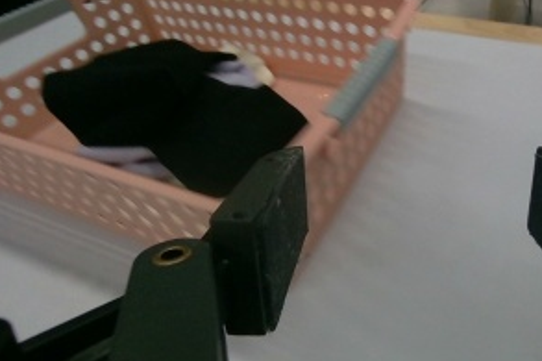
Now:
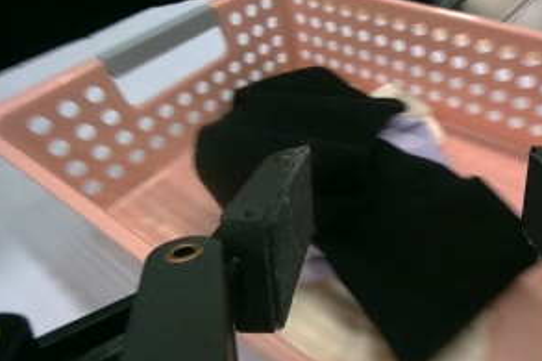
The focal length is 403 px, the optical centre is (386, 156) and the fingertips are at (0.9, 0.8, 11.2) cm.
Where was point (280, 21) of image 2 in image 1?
[135, 6]
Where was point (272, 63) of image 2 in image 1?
[135, 43]
